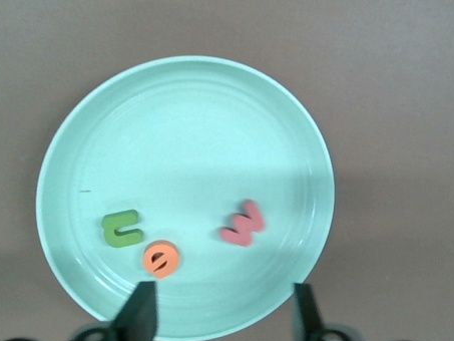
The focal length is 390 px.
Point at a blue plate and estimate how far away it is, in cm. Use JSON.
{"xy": [183, 137], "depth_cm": 27.0}
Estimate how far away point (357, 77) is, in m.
0.300
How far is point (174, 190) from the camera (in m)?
0.276
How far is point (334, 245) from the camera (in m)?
0.322
